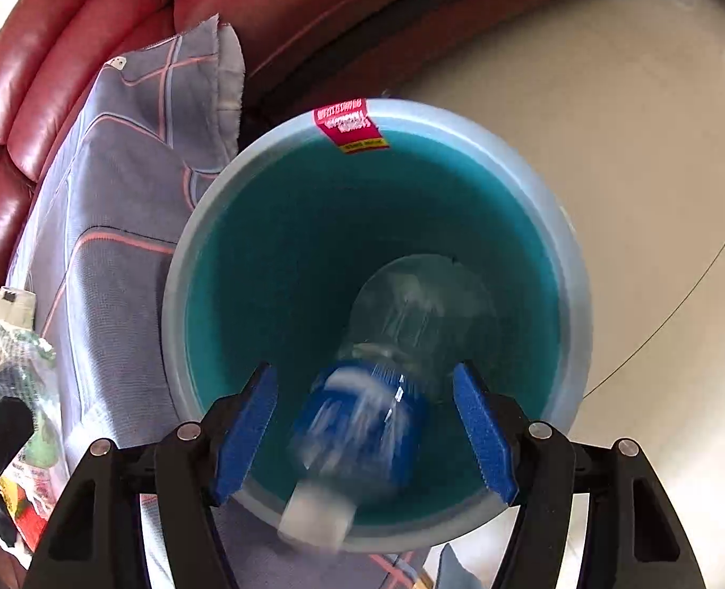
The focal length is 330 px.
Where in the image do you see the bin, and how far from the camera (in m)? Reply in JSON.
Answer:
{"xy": [180, 272], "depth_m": 0.185}

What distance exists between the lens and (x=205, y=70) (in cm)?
28.9

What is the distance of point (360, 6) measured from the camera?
0.986 ft

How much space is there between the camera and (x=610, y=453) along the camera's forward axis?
6.5 cm

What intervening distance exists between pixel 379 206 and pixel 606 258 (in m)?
0.459

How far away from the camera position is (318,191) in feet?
0.717

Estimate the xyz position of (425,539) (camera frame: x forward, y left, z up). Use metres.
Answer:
(0.116, -0.028, -0.111)

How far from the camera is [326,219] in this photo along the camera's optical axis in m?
0.256

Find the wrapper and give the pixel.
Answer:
(5, 357)

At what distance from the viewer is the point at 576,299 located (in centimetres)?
10.9

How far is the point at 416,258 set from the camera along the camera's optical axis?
1.191 feet

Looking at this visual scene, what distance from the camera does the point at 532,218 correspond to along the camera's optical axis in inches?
4.87

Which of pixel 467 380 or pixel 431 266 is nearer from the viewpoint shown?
pixel 467 380

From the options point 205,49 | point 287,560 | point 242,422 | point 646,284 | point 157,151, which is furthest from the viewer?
point 646,284

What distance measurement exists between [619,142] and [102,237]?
2.563ft

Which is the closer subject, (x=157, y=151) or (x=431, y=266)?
(x=157, y=151)

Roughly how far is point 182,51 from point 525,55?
680mm

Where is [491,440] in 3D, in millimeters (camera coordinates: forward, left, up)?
(81, -36, -42)

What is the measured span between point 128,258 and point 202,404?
110mm

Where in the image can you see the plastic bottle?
(371, 416)
